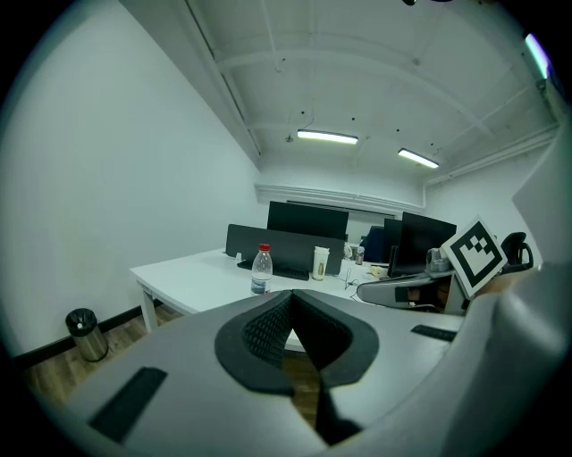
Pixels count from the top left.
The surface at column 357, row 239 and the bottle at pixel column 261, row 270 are 401 centimeters apart.
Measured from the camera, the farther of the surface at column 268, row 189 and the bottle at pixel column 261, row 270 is the surface at column 268, row 189.
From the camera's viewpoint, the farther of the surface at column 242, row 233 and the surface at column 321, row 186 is the surface at column 321, row 186.
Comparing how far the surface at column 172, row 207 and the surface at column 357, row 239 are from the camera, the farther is the surface at column 357, row 239.
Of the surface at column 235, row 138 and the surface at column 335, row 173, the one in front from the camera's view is the surface at column 235, row 138.
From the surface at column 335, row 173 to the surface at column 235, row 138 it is 272 centimeters.
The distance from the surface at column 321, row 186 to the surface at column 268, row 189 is 146 centimeters.
